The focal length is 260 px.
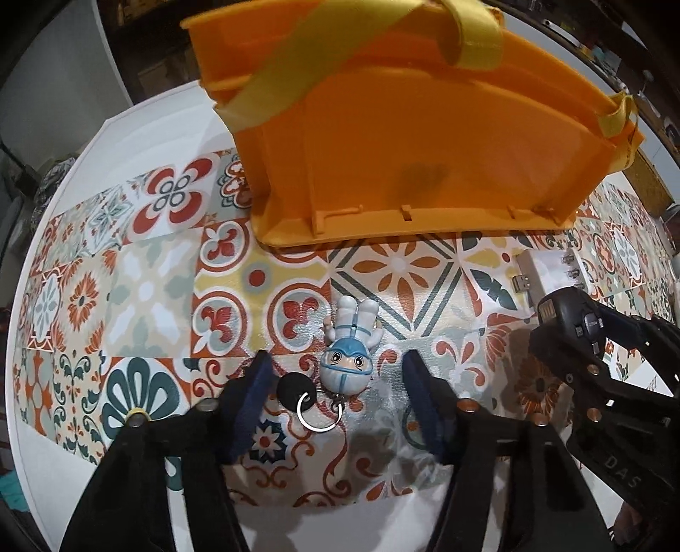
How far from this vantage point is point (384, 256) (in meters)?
0.168

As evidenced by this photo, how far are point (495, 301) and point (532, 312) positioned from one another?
0.120 ft

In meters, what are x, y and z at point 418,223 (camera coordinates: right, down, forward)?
(0.053, -0.042, 0.160)

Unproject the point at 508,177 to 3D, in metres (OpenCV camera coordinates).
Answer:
(0.113, -0.074, 0.134)

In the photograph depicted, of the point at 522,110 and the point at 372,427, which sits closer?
the point at 522,110

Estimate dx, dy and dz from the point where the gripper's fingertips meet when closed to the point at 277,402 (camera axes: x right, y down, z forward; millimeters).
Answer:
(-33, 28, 2)

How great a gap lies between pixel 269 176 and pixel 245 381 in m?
0.098

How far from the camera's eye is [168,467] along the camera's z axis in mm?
111

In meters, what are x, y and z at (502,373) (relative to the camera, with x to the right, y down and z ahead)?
(0.107, 0.055, 0.138)

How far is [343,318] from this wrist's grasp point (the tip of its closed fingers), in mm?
20

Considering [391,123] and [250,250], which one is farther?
[250,250]

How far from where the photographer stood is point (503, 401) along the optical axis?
13.1 centimetres

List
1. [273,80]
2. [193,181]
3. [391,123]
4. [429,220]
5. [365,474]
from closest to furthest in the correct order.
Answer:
1. [273,80]
2. [391,123]
3. [365,474]
4. [429,220]
5. [193,181]

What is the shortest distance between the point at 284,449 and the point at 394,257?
0.135 m

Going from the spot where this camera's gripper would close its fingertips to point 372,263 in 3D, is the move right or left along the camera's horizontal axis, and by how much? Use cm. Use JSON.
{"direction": "right", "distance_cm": 2.3}

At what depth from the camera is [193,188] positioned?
19.6cm

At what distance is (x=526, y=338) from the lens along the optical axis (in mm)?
146

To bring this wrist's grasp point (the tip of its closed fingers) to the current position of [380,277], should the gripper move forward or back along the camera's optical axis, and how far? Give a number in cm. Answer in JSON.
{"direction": "forward", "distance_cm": 3.1}

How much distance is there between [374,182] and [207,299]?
0.413 feet

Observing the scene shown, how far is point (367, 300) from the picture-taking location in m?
0.143

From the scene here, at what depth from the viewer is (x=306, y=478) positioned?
0.379ft

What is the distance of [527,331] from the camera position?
0.148 meters

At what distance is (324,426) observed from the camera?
0.128 m

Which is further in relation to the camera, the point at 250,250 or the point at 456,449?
the point at 250,250

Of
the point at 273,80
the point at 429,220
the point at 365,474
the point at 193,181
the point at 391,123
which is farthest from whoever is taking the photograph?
the point at 193,181

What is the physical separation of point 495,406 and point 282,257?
168mm
